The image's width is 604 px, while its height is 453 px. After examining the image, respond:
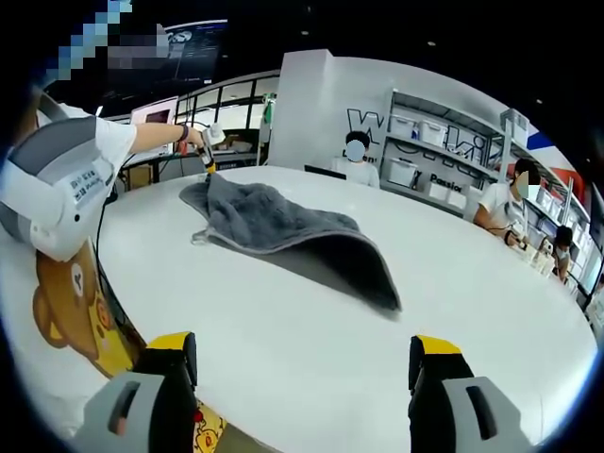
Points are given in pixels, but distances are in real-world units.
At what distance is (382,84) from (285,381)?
3.108m

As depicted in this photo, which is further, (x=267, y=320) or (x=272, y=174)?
(x=272, y=174)

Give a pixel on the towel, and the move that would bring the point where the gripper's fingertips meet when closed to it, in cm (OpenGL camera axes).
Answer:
(283, 222), offset (-4.9, 9.1, -24.7)

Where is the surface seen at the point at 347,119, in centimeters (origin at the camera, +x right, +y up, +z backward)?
(60.5, 167.7, -232.5)

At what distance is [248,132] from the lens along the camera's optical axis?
3062 mm

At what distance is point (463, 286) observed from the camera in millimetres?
280

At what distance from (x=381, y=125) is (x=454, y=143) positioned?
104.9cm

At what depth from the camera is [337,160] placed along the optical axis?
1799 mm

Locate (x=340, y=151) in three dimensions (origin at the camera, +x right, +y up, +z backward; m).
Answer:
(0.505, 1.245, -2.534)

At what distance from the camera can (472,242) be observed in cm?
52.8

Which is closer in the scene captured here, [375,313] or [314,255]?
[375,313]

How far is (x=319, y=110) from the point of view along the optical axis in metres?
2.426

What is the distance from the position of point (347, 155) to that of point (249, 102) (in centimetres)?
300.5

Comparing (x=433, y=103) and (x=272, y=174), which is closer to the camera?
(x=272, y=174)

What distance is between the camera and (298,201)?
58.9 centimetres

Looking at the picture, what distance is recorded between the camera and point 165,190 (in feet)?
1.928

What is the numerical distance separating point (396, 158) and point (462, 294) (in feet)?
7.991

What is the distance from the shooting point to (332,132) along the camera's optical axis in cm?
247.5
